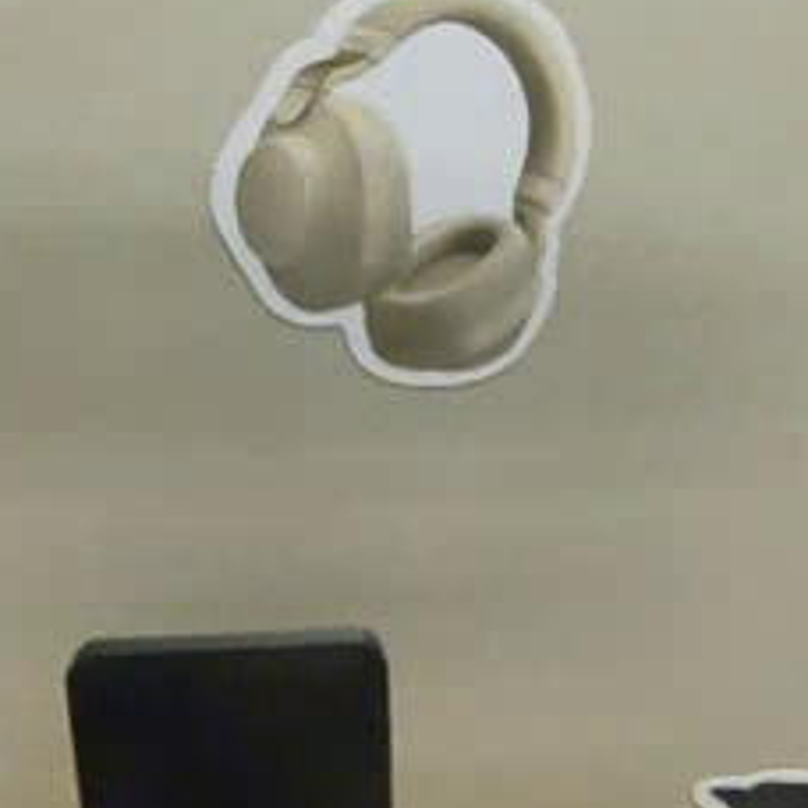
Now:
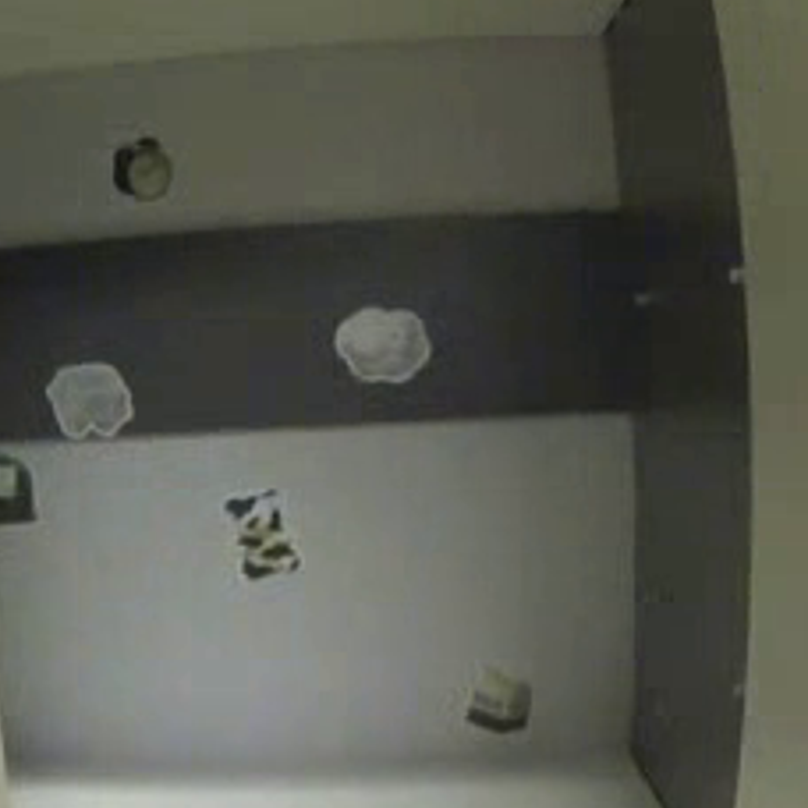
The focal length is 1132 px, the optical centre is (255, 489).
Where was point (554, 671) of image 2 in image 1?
hidden
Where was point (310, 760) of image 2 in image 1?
hidden
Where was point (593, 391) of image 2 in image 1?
hidden
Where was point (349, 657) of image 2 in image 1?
hidden
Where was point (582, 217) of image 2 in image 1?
hidden
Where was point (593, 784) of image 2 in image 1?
hidden
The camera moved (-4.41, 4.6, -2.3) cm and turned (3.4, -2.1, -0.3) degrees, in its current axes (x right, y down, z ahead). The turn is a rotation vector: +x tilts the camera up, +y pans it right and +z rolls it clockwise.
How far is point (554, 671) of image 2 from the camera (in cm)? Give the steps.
Same point in image 1: hidden, so can't triangulate
Estimated depth ≈ 61.1 cm
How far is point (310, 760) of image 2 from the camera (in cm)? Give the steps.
Same point in image 1: hidden, so can't triangulate
Estimated depth ≈ 63.0 cm
